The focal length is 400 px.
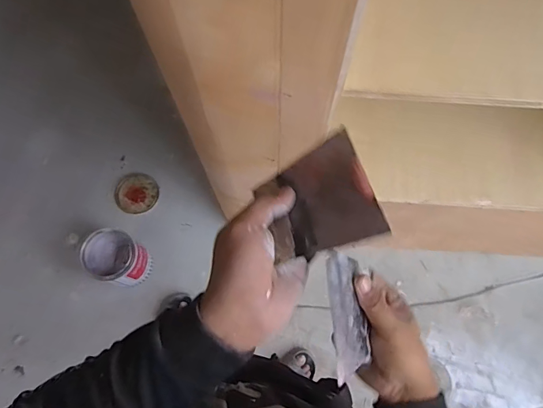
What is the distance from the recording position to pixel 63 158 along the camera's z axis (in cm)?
143.7

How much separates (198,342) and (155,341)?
0.038 meters

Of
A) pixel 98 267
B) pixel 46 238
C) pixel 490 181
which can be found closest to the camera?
pixel 490 181

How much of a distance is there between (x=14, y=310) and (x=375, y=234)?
1456 mm

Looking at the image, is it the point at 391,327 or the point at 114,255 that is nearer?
the point at 391,327

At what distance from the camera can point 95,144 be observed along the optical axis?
147.0cm

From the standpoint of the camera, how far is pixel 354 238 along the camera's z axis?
11.59 inches

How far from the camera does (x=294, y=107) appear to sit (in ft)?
1.886

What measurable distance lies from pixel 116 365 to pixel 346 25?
0.388m

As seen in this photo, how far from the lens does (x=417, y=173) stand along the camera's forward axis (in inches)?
36.12

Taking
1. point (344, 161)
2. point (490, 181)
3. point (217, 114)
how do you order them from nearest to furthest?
point (344, 161)
point (217, 114)
point (490, 181)

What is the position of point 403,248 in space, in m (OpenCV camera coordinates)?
(0.425, 0.142, 1.280)

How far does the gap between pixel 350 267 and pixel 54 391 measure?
0.276m

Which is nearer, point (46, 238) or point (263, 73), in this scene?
point (263, 73)

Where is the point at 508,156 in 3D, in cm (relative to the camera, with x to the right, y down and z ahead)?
(52.9, -10.6, 89.6)

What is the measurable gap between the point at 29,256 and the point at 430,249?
1344 millimetres

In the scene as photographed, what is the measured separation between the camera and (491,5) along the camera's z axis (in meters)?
0.642

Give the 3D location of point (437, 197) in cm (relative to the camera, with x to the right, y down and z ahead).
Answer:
(38.6, -1.5, 93.3)

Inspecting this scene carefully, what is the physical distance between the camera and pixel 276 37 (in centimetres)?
45.3

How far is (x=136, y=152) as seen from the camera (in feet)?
4.922

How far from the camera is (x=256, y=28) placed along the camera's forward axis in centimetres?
44.4

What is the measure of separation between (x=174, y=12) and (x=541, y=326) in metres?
1.437

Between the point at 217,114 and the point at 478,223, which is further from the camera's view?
the point at 478,223
